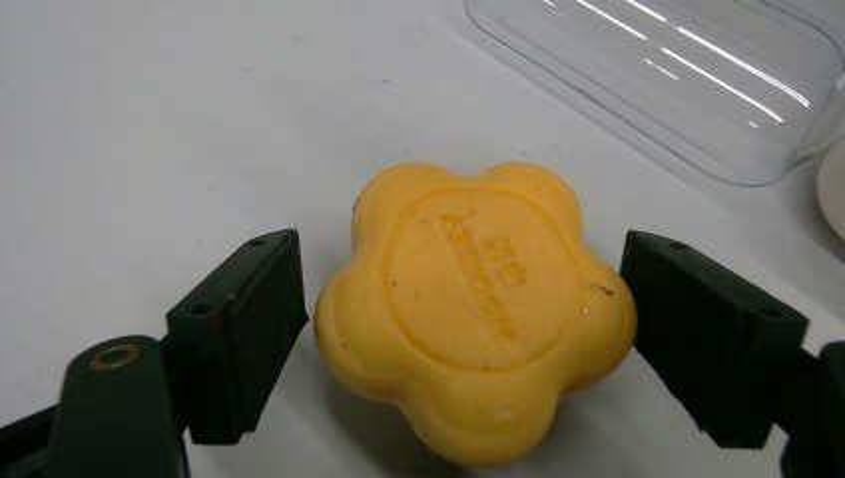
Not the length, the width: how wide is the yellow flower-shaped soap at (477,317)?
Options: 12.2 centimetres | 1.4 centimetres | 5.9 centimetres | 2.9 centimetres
5.9 centimetres
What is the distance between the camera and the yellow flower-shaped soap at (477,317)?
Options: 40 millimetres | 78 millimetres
78 millimetres
